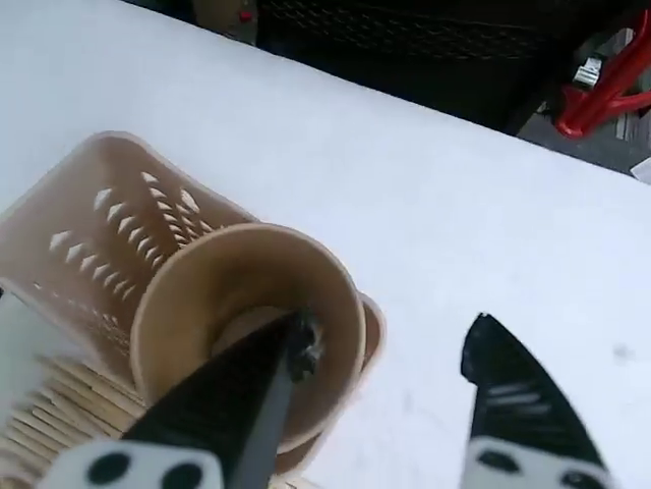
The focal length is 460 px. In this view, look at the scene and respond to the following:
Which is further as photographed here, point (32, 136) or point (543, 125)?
point (543, 125)

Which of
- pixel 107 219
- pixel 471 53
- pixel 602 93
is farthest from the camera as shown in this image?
pixel 602 93

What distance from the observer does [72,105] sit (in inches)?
14.00

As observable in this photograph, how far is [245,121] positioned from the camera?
36.9cm

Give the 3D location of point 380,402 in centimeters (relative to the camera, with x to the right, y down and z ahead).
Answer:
(3.0, 10.7, 31.2)

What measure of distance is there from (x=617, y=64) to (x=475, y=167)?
0.90 metres

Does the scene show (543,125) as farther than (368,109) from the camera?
Yes

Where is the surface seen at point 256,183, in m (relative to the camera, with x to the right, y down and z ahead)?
(-0.061, -0.047, 0.353)

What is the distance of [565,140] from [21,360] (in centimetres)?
124.8

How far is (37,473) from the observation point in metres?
0.28

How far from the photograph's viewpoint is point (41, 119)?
34.9 cm

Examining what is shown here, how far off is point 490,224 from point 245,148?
0.20m

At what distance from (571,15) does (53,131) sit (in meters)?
0.52

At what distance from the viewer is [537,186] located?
1.242 ft

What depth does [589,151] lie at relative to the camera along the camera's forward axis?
1.19 meters

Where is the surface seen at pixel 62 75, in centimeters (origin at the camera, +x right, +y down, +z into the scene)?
(-21.6, -13.3, 36.3)

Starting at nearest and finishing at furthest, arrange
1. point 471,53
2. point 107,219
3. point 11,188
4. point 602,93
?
1. point 107,219
2. point 11,188
3. point 471,53
4. point 602,93

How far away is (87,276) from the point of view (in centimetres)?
24.4

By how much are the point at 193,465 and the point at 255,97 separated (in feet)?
1.13

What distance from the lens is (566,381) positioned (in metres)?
0.33

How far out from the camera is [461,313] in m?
0.34

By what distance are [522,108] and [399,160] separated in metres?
0.36
